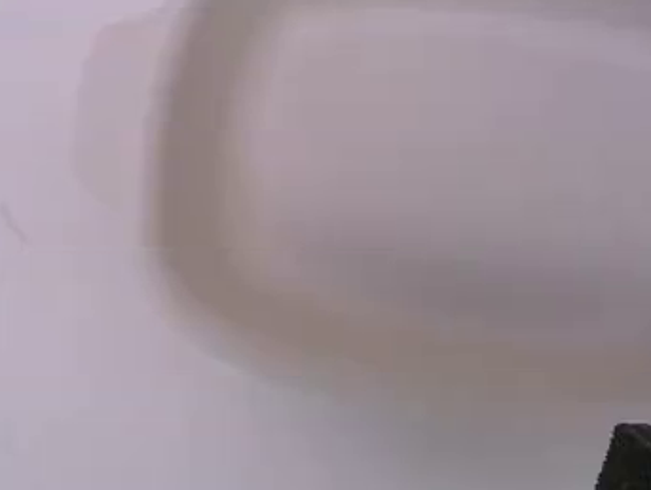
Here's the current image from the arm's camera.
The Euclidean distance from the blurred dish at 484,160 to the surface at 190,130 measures 103 mm.
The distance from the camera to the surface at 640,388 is 243 mm.
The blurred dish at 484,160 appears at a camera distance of 251 mm.
